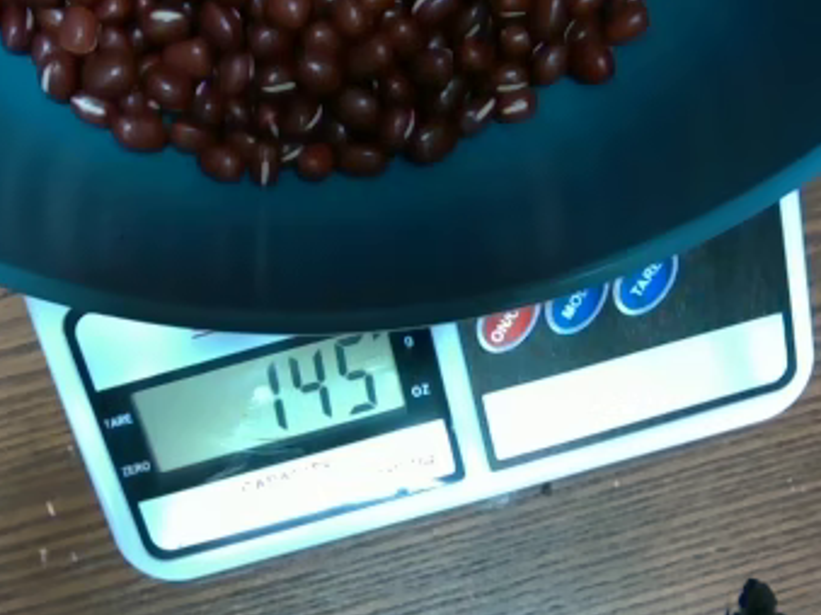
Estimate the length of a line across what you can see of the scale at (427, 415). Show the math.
Physical span ≈ 15.4 cm
Edge pixels: (78, 443), (814, 341)
Span in pixels = √((814 − 78)² + (443 − 341)²) = 743 px
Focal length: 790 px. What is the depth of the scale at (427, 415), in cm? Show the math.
Depth = focal length × physical span / span in pixels = 790 × 15.4 / 743 = 16.4 cm
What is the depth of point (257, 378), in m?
0.158
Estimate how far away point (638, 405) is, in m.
0.165
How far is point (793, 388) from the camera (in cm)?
16.7
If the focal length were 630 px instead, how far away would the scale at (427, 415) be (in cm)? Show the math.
Depth = focal length × physical span / span in pixels = 630 × 15.4 / 743 = 13.1 cm
